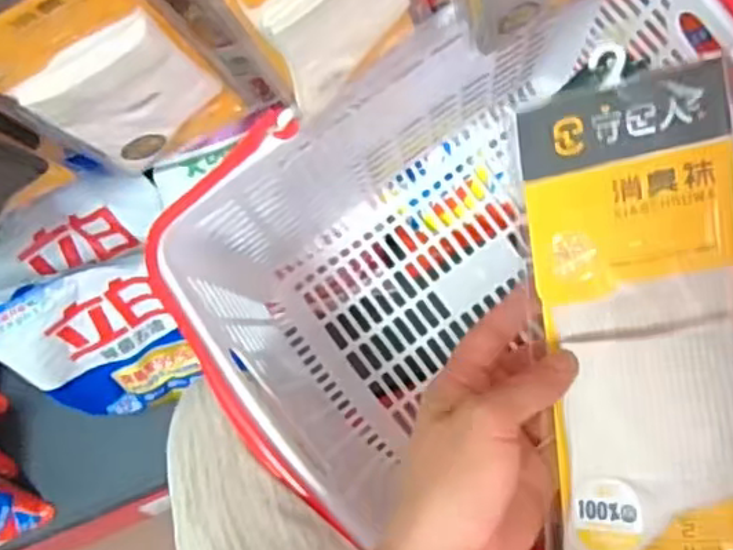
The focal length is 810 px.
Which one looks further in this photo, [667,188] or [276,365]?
[276,365]

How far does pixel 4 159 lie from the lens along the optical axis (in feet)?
1.760

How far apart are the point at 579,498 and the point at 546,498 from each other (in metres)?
0.019

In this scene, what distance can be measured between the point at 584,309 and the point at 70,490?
720mm

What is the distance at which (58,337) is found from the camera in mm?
751

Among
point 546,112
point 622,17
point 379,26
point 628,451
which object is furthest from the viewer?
point 622,17

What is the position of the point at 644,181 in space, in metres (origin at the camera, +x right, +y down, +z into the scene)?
(0.117, -0.039, 0.334)

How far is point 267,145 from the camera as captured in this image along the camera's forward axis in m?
0.568

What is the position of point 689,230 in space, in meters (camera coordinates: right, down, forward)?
(0.133, -0.018, 0.324)

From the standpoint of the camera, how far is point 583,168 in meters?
0.348

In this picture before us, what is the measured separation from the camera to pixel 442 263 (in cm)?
77.2

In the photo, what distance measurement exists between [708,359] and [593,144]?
105 mm

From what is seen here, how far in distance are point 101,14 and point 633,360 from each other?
30.4 centimetres

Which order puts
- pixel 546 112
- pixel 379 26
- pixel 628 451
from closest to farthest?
pixel 628 451, pixel 546 112, pixel 379 26

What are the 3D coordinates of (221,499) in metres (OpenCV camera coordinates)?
(-0.092, 0.145, 0.518)

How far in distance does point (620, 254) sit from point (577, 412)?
0.229 feet

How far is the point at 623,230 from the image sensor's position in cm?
33.8

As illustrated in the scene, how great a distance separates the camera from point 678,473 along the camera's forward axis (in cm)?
30.4

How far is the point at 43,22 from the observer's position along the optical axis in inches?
16.03

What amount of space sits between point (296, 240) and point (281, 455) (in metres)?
0.289

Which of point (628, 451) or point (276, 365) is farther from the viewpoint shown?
point (276, 365)

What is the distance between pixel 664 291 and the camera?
0.327 metres

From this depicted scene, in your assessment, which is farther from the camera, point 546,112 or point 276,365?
point 276,365
